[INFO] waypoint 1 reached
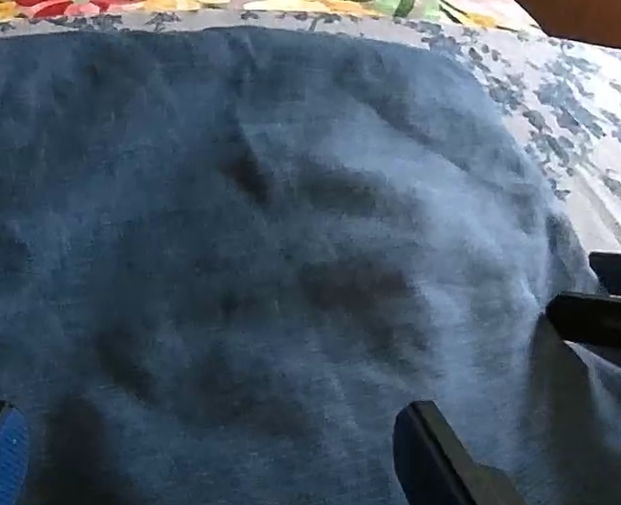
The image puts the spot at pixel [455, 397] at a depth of 15.2 centimeters.
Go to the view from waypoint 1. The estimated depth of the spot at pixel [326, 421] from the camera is 13.6 centimeters.
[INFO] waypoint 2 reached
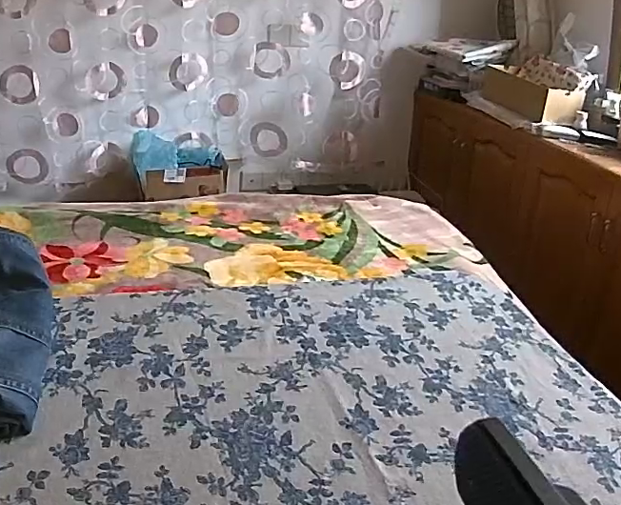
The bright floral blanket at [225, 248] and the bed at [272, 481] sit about 96.7 centimeters from each other.
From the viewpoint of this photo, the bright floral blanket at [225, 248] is 130.3 centimeters away.
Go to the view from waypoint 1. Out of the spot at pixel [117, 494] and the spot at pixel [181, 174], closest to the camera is the spot at pixel [117, 494].
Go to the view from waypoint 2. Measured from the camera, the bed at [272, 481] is 36.4 centimeters away.
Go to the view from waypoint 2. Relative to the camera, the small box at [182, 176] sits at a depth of 200.5 centimeters.
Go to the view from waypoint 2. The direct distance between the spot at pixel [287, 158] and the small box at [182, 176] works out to 47.4 centimeters.
